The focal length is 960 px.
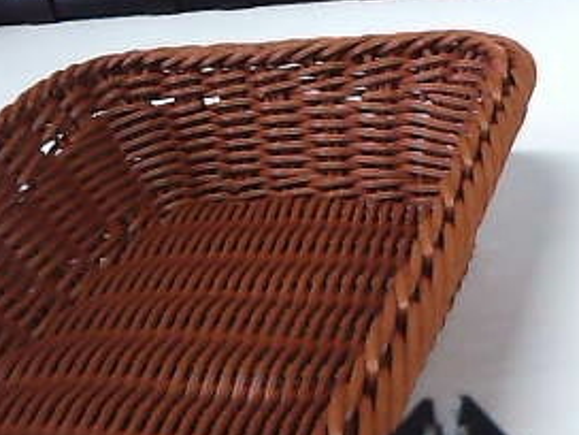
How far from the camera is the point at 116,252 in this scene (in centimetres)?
38.2

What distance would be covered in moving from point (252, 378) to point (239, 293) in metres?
0.045

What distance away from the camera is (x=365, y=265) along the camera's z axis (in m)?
0.338

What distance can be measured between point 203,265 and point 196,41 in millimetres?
266

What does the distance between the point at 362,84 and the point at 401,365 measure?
0.157 metres

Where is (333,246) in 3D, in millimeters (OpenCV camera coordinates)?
(16, 11, 352)

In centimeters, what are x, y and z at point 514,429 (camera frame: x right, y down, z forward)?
(6.3, 6.1, 26.6)

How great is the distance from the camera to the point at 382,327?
0.743ft

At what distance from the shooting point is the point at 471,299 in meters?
0.320

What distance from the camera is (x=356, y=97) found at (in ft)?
1.183

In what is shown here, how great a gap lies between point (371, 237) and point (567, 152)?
95 mm

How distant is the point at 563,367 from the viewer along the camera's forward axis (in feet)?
0.921

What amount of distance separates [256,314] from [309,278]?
2.4 centimetres

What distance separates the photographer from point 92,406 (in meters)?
0.309

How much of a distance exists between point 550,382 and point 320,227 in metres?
0.119

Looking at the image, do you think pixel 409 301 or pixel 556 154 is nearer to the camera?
pixel 409 301

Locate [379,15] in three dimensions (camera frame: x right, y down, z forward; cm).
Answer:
(5.3, -11.8, 56.4)

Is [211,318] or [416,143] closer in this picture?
[211,318]

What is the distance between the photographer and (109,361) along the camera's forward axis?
0.325 m

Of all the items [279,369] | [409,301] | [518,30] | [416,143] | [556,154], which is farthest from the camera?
[518,30]

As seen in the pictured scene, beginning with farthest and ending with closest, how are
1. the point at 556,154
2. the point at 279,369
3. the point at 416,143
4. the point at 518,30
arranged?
the point at 518,30 → the point at 556,154 → the point at 416,143 → the point at 279,369

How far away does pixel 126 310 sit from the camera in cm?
35.0

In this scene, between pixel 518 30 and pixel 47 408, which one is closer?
pixel 47 408
